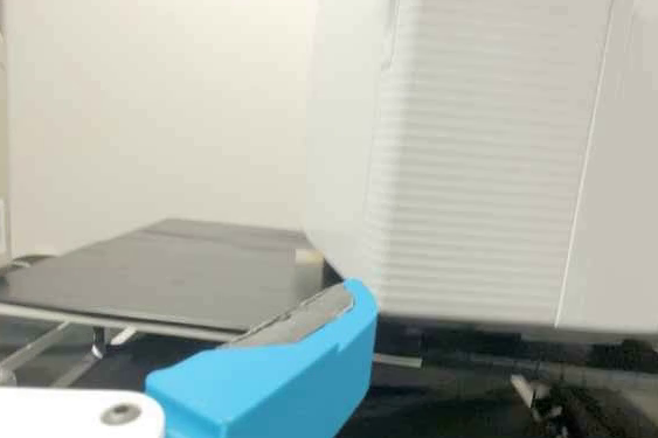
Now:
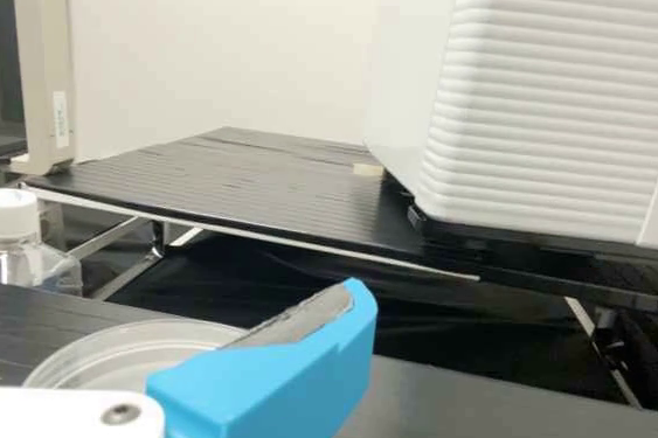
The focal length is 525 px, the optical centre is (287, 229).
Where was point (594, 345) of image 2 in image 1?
[535, 413]
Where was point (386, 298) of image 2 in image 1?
hidden
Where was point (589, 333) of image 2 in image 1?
[529, 403]
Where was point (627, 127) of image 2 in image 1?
[532, 221]
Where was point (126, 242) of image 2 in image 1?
[62, 344]
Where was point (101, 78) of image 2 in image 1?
[36, 175]
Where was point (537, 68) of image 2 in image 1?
[449, 173]
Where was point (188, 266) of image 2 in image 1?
[131, 365]
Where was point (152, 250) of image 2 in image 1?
[92, 350]
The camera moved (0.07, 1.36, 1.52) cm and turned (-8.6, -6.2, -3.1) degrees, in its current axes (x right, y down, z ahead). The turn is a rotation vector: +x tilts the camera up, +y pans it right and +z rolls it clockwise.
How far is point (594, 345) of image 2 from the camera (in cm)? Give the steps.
Match in image 1: (535, 413)
Lens distortion: small
Corrected for the turn = (535, 413) rotated by (8.6, 6.2, 3.1) degrees = (587, 351)
Parallax in x = 587 - 594 = -7 px, too small to triangulate
Depth by eye ≈ 74.9 cm
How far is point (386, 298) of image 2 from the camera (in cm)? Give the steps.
Match in image 1: hidden, so can't triangulate
Depth by eye ≈ 83.7 cm
